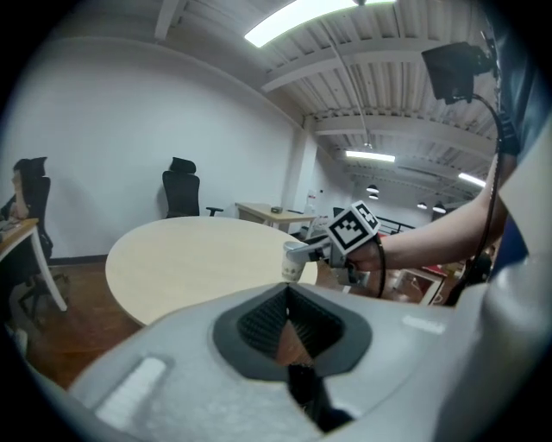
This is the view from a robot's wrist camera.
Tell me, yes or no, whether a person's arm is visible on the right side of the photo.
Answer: Yes, an arm reaches in from the right.
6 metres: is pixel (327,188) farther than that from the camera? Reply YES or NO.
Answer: NO
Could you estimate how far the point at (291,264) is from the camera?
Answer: Its depth is about 0.29 metres.
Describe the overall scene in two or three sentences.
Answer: This is a wide fisheye view of an office-like room with white walls, exposed ceiling beams and bright strip lights. A pale round table stands in the middle, with desks and dark office chairs beyond it. On the right, a person's arm reaches in beside a device carrying a cube with black-and-white markers.
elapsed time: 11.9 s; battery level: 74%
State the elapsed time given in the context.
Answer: 11.9 s
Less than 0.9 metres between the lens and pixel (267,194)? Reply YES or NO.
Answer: NO
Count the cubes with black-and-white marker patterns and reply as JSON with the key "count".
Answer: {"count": 1}
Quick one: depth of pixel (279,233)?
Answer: Roughly 0.86 metres from the viewpoint.
